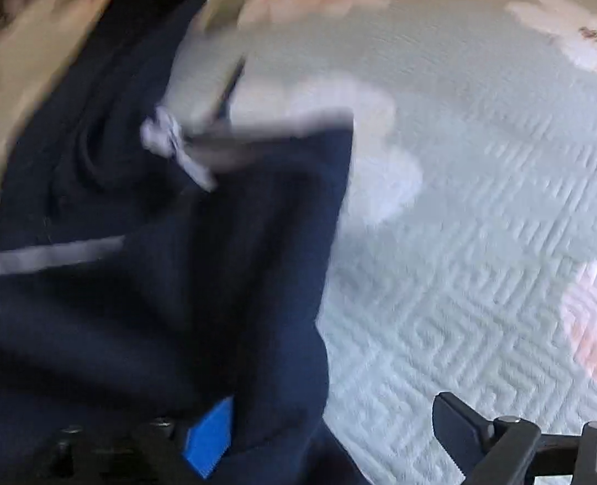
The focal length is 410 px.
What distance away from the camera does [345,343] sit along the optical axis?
0.184 m

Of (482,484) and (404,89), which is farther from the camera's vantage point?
(404,89)

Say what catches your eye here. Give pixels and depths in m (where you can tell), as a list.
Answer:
- floral bedspread [527,247]: 0.198 m
- navy garment [113,313]

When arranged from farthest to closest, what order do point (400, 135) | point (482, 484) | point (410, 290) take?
point (400, 135) > point (410, 290) > point (482, 484)

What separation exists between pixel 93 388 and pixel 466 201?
0.214 meters

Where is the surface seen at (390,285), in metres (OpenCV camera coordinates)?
(0.045, 0.021, 0.197)

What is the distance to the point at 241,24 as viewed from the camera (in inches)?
15.32

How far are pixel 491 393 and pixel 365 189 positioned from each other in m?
0.130

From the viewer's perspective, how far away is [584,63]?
0.306m

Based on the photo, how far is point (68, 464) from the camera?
0.074m

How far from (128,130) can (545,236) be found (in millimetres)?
283

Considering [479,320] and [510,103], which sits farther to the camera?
[510,103]

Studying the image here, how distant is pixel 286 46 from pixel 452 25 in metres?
0.164

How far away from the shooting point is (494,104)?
0.891ft

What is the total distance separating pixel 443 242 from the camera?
20.5 cm

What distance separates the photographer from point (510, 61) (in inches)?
12.06

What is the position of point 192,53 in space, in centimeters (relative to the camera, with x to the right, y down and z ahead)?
(-10.6, -18.6, 36.4)

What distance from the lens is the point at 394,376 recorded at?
172mm
